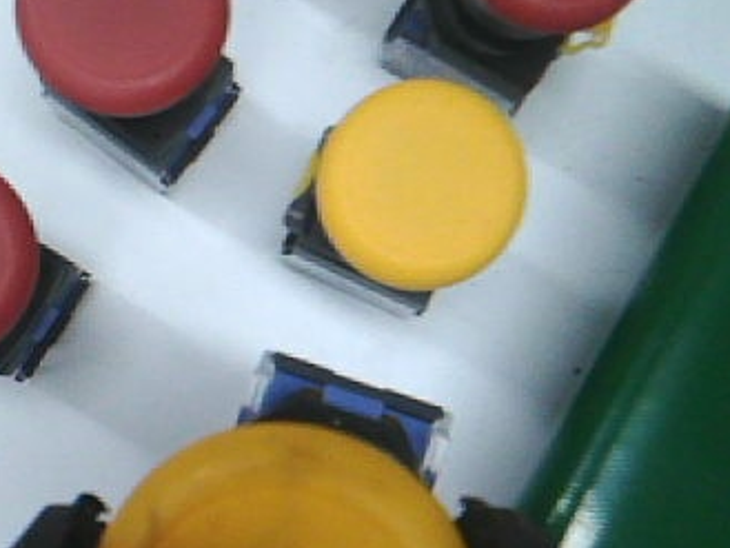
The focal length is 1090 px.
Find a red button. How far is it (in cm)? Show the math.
Pixel: (125, 3)
Opposite edges: (16, 8), (227, 8)
Apparent size = 227 - 16 = 211 px
Real size ≈ 3.7 cm
Distance from the camera = focal length * real size / apparent size = 1090 * 3.7 / 211 = 19.1 cm
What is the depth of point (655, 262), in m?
0.21
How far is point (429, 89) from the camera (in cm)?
19.9
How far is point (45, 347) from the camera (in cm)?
25.5
